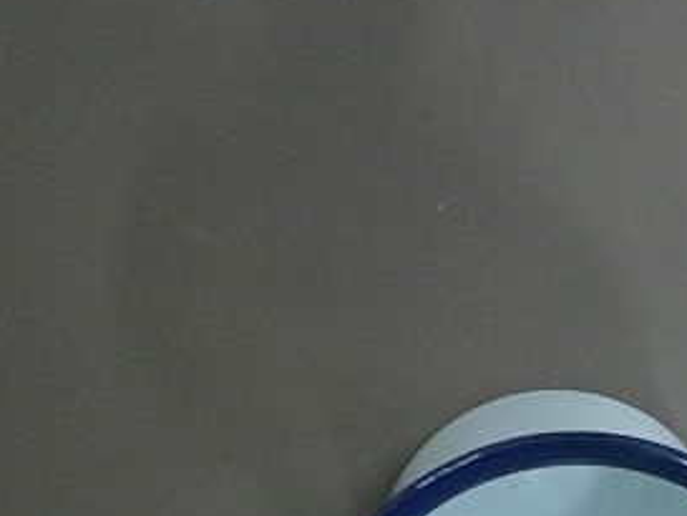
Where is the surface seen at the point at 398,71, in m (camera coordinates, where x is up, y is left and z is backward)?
(0.051, -0.015, -0.322)

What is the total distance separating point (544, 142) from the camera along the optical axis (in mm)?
317

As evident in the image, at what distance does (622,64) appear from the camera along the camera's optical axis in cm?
31.4

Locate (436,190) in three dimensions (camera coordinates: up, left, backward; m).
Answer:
(0.019, -0.026, -0.321)

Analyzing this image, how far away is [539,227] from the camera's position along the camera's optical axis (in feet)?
1.04

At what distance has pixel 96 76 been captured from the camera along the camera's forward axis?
1.093ft

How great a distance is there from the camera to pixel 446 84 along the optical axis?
12.61 inches

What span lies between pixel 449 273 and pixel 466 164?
30 millimetres

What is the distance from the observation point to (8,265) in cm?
33.8

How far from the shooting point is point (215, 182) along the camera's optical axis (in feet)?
1.08

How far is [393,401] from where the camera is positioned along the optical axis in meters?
0.33

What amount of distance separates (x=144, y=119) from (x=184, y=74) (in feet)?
0.06

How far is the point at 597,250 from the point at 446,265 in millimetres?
42

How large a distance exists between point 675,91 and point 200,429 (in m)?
0.16

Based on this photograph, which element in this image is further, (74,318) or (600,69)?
(74,318)

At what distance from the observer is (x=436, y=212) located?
32.2 cm

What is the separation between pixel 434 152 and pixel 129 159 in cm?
8.4

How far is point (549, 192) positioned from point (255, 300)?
87 mm

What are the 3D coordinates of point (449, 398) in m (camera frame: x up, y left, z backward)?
(-0.039, -0.029, -0.323)

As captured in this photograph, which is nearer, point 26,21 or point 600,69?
point 600,69
